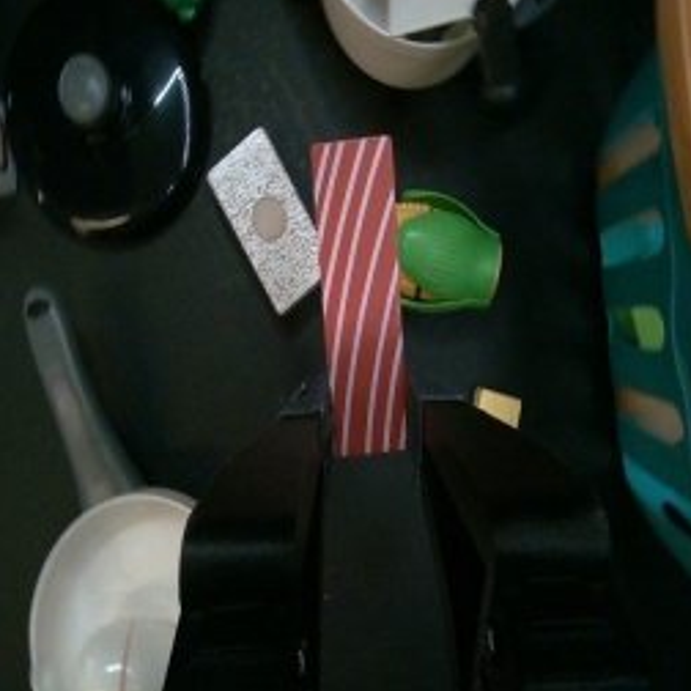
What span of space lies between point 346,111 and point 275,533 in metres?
0.211

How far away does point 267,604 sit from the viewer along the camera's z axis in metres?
0.071

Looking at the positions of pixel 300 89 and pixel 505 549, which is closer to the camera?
pixel 505 549

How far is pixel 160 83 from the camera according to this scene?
0.226 m

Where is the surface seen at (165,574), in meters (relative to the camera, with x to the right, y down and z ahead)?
(-0.096, 0.092, 0.230)

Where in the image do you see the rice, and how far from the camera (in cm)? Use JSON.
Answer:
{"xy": [264, 215], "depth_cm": 22.8}

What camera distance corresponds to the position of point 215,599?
71mm

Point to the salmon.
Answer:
(360, 281)

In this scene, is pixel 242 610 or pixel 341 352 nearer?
pixel 242 610

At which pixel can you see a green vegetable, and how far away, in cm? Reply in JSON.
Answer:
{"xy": [451, 259], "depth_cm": 21.6}

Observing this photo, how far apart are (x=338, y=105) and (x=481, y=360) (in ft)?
0.449

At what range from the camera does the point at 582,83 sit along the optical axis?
255 millimetres

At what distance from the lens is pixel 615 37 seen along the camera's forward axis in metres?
0.257

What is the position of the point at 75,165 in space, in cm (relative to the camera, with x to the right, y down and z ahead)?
(-14.3, -7.1, 22.6)

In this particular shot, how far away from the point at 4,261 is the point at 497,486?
0.883ft

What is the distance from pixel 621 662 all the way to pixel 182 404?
220 millimetres

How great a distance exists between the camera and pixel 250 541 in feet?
0.236

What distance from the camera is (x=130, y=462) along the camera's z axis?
0.746ft

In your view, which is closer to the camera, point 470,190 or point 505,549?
point 505,549

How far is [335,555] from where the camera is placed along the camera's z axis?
0.248m
